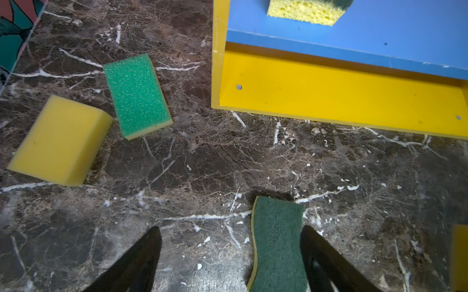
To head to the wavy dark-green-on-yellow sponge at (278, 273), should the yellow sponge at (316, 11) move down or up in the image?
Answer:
down
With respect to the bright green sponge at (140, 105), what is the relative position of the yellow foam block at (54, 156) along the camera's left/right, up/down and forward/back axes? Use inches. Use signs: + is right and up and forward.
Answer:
(-3.4, -2.6, -1.5)
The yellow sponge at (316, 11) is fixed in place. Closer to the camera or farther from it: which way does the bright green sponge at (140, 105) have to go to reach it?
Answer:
closer
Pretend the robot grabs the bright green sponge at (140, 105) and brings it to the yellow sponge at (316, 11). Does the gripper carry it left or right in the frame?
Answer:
right
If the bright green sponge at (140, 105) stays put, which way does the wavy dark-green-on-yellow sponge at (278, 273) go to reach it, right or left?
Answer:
left
